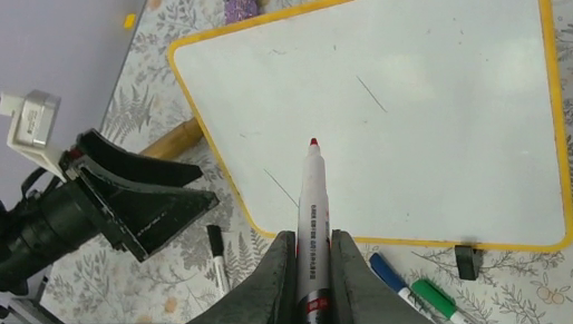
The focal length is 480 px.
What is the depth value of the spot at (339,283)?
about 10.3 centimeters
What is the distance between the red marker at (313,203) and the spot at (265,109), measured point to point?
about 26.8 centimeters
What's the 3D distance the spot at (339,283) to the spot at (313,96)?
about 27.6 centimeters
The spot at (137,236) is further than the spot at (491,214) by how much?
about 7.5 centimeters
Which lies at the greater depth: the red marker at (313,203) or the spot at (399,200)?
the spot at (399,200)
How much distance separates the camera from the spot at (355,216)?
about 41.7 centimeters
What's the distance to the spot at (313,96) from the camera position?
about 36.8 centimeters
